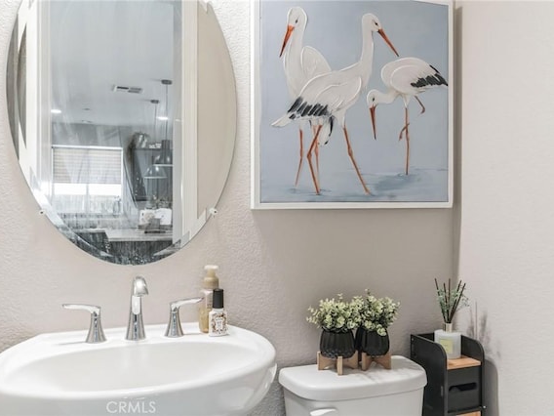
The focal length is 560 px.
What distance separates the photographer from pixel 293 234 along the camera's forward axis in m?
1.64

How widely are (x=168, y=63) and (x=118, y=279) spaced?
23.1 inches

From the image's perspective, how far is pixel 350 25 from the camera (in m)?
1.66

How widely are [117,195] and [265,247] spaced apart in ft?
1.43

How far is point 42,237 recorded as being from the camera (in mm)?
1411

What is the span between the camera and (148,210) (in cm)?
149

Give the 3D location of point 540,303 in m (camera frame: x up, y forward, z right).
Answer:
(-0.25, 1.48, 0.70)

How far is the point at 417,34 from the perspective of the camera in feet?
5.70

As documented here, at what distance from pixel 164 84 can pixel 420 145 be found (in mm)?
800

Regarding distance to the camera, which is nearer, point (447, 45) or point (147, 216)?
point (147, 216)

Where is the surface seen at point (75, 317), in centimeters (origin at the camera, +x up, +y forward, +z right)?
(-28, 144, -52)

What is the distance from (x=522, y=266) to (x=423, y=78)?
64 centimetres

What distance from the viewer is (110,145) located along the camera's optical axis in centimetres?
146

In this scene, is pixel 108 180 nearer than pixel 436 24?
Yes

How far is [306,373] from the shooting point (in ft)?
5.06

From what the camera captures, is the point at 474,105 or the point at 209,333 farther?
the point at 474,105

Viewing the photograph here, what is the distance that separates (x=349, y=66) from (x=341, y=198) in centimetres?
39

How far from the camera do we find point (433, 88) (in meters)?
1.75

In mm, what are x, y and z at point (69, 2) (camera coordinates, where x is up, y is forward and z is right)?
(520, 1424, -525)

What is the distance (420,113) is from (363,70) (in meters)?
0.23

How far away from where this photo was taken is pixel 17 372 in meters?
1.21
